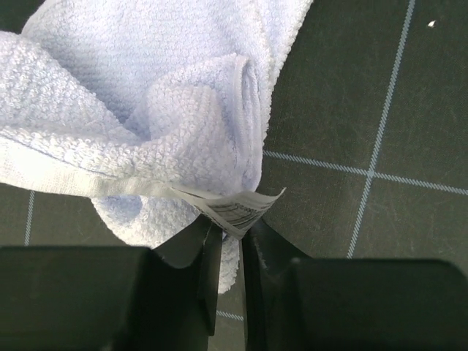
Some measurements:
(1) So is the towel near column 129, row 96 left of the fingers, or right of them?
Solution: left
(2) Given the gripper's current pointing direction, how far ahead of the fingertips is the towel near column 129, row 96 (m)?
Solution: 0.063 meters
